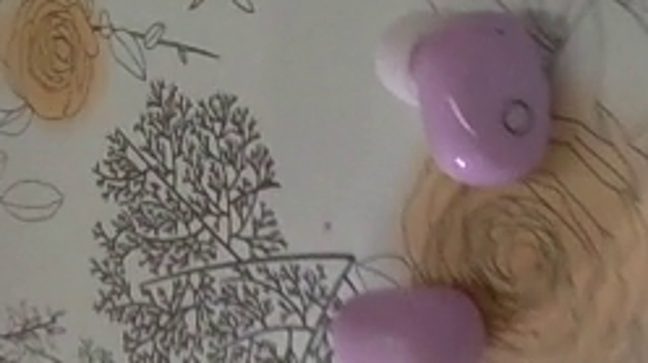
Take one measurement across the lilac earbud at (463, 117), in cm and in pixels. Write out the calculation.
Real size ≈ 2.0 cm
Endpoints: (463, 14), (463, 181)
Size in the image = 181 − 14 = 167 px
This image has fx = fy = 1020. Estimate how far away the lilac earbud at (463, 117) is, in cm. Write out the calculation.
Depth = focal length × real size / size in the image = 1020 × 2.0 / 167 = 12.2 cm
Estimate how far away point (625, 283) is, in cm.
12.6
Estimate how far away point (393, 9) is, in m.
0.144
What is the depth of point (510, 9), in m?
0.132
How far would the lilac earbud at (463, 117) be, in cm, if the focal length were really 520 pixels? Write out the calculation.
Depth = focal length × real size / size in the image = 520 × 2.0 / 167 = 6.2 cm
